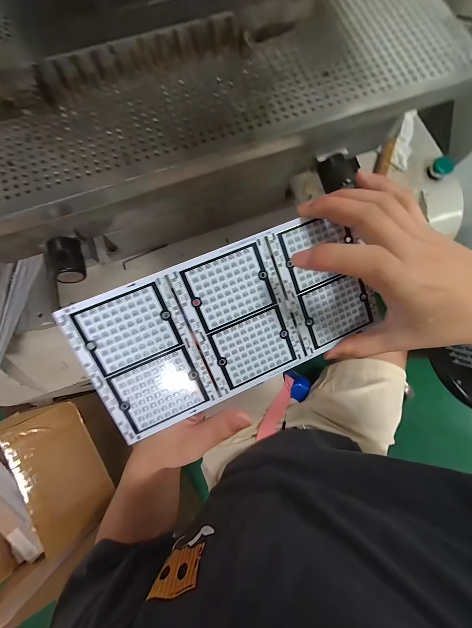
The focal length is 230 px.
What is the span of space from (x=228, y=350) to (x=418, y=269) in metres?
0.143

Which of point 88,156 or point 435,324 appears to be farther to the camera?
point 88,156

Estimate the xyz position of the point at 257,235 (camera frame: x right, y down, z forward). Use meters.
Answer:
(0.017, -0.061, 0.176)

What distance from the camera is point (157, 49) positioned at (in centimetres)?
24.9

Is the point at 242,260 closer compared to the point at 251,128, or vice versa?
the point at 242,260

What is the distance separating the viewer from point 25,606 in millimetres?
479

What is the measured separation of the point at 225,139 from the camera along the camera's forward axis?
233 mm

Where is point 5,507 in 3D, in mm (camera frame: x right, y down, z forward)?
(-581, 489, 576)

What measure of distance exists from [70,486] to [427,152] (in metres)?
1.136

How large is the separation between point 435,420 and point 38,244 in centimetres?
85.7

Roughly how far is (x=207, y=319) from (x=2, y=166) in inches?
10.54

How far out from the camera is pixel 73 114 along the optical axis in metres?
0.242

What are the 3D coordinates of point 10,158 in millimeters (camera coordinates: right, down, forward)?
(-230, -159, 233)

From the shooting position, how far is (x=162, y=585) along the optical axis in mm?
196

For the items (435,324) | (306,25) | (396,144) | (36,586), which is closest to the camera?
(435,324)

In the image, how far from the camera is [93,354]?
0.545 ft

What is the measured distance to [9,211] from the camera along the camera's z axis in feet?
0.726

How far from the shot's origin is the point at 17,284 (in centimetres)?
36.6

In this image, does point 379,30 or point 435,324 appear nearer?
point 435,324

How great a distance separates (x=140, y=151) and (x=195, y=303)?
0.178 metres

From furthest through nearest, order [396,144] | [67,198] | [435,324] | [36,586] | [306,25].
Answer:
[36,586] → [396,144] → [306,25] → [67,198] → [435,324]

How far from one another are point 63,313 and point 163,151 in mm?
186

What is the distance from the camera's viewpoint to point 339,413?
523 mm
